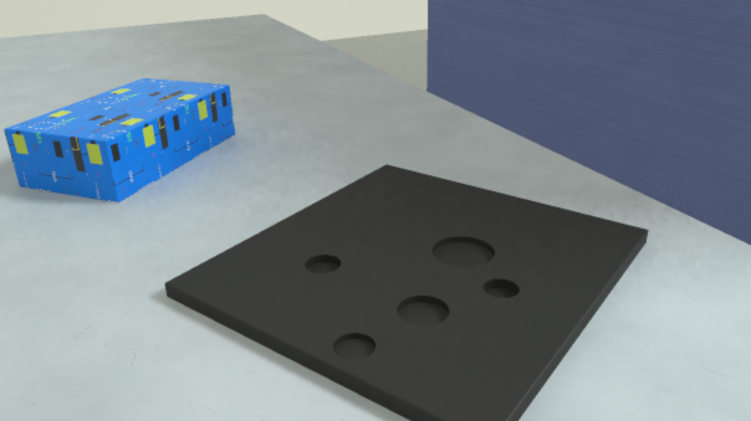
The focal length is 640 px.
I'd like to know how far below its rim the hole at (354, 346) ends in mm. 3 millimeters
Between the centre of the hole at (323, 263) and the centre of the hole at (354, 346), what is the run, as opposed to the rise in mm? 69 millimeters
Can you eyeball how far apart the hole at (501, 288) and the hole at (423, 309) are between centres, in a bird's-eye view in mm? 41 millimeters
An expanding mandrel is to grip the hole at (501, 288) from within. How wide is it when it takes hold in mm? 17 millimeters
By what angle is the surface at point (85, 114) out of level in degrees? 0 degrees
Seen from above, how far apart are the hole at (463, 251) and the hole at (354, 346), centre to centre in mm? 94 millimeters
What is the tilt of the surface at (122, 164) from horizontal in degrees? 90 degrees
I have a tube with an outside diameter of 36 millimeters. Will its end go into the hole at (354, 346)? no
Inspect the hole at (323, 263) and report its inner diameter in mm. 18 millimeters
